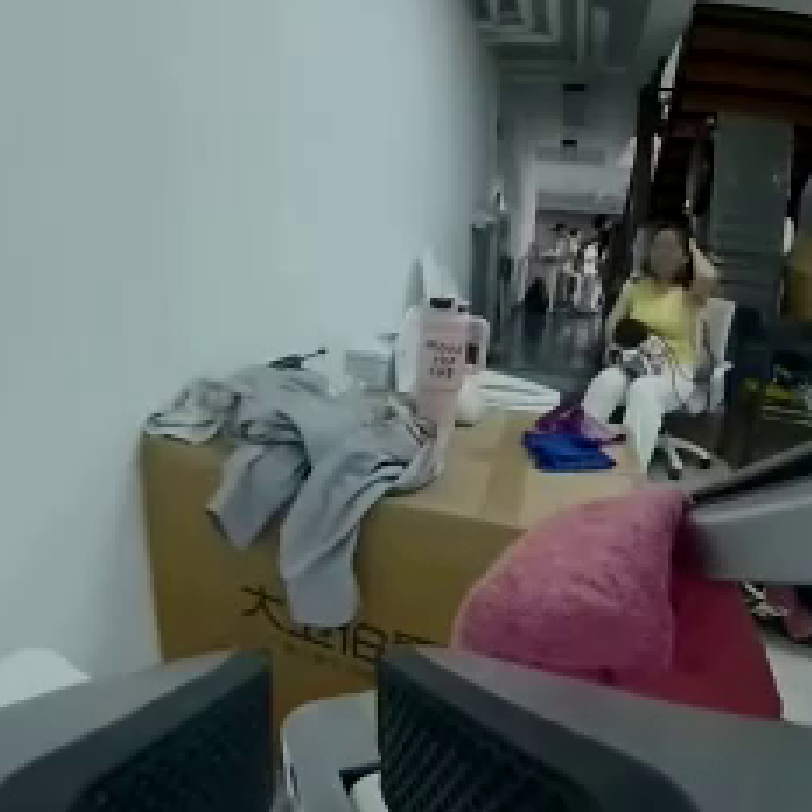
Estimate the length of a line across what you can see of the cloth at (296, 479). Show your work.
True span ~ 29.9 cm
Endpoints: (227, 538), (393, 400)
Apparent span = sqrt((393 - 227)**2 + (538 - 400)**2) = 216 px
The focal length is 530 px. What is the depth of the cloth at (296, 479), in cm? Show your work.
Distance = focal length * true span / apparent span = 530 * 29.9 / 216 = 73.4 cm
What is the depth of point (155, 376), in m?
0.81
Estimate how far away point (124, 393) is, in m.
0.76
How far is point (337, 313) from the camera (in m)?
1.42
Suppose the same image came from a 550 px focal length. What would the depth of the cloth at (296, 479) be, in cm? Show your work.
Distance = focal length * true span / apparent span = 550 * 29.9 / 216 = 76.1 cm
